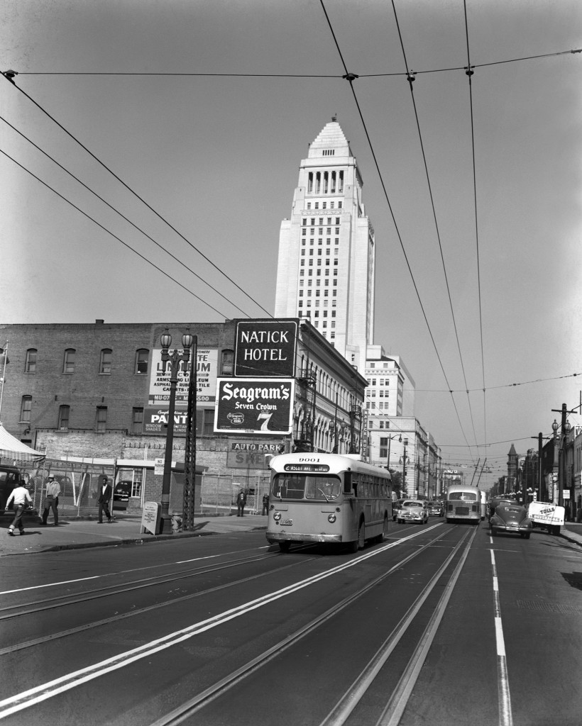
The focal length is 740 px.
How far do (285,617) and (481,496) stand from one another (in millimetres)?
50264

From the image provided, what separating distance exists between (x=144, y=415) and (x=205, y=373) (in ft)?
20.2

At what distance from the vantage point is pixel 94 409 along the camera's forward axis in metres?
61.1

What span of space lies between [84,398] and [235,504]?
1718 centimetres

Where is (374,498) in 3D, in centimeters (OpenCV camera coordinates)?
(278, 450, 2453)

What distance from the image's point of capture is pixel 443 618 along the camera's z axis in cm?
1030

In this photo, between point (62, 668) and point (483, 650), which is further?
point (483, 650)

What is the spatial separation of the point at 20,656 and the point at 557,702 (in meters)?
4.90

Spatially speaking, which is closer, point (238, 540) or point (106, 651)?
point (106, 651)

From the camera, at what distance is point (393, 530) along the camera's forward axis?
37.4m

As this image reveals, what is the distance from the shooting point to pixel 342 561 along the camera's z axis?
18344mm

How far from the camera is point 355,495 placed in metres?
21.1

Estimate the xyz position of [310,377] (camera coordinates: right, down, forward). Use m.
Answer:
(1.62, 1.21, 61.12)

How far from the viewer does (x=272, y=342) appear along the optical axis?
5809cm

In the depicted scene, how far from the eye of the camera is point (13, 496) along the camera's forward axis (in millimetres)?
21109

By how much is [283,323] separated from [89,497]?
25333mm

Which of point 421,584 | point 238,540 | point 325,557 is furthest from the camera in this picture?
point 238,540

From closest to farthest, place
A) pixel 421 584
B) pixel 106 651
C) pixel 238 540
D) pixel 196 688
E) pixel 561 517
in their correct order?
pixel 196 688 → pixel 106 651 → pixel 421 584 → pixel 238 540 → pixel 561 517

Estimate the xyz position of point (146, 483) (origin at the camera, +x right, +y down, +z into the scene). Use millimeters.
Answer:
(-8439, 7070, 43062)

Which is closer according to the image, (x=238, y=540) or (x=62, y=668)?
(x=62, y=668)

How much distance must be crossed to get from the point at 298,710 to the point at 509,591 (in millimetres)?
8978

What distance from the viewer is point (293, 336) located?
57781 millimetres

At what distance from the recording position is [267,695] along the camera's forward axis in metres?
6.07
